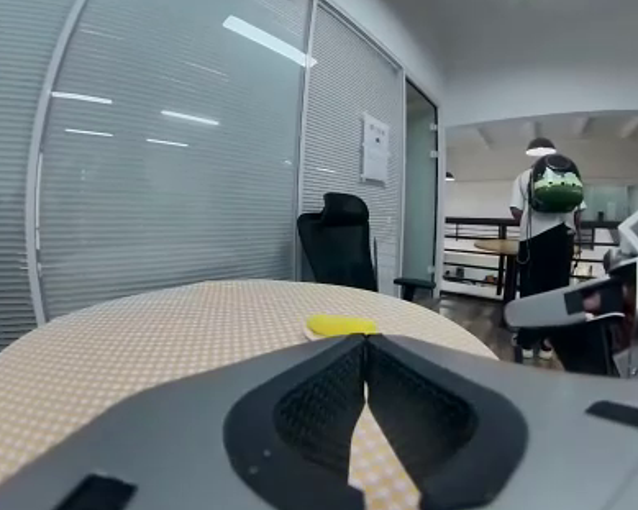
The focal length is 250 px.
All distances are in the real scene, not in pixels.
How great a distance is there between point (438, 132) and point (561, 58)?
163.5cm

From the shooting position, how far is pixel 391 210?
1853 mm

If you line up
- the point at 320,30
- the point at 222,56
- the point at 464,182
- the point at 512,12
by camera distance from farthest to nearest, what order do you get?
1. the point at 464,182
2. the point at 512,12
3. the point at 320,30
4. the point at 222,56

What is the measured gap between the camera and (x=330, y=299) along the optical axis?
2.523 ft

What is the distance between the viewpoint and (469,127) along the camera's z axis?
229.8cm

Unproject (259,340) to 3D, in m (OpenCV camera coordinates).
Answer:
(-0.125, 0.180, 0.522)

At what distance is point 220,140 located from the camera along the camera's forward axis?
93.4 centimetres

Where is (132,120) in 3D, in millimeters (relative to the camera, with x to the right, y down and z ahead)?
(-672, -436, 697)

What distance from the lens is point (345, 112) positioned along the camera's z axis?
1376 mm

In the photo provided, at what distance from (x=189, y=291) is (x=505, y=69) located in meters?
3.361

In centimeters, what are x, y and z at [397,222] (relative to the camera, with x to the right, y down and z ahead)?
(63.9, -26.0, 193.4)

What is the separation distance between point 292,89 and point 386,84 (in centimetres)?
97.5

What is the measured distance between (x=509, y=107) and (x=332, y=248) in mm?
2534

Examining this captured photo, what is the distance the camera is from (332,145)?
52.94 inches

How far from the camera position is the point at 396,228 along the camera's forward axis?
193.4 cm

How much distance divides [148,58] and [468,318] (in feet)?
9.254

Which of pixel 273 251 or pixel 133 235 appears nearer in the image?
pixel 133 235

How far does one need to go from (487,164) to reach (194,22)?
367.9 cm

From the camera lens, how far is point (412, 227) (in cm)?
247.6

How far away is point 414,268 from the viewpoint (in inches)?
100.67

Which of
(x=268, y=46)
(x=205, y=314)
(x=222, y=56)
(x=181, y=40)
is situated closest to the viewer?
(x=205, y=314)

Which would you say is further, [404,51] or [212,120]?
[404,51]

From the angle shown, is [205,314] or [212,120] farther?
[212,120]
